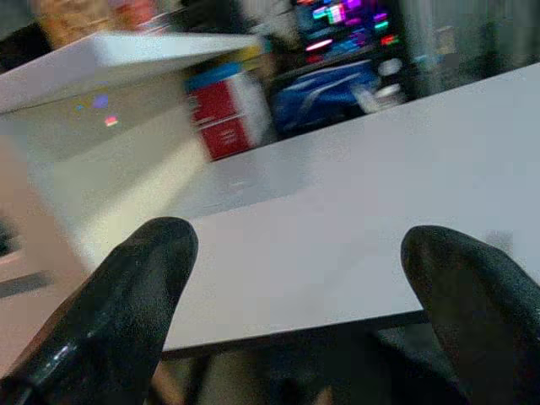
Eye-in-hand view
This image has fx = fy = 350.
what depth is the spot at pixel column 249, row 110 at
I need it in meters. around 0.953 m
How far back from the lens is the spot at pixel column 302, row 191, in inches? around 22.1 in
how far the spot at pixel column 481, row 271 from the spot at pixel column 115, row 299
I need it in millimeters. around 72 mm
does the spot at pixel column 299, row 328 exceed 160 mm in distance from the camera yes
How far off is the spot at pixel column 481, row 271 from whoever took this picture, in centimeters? around 7.0 cm
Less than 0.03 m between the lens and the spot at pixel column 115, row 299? no
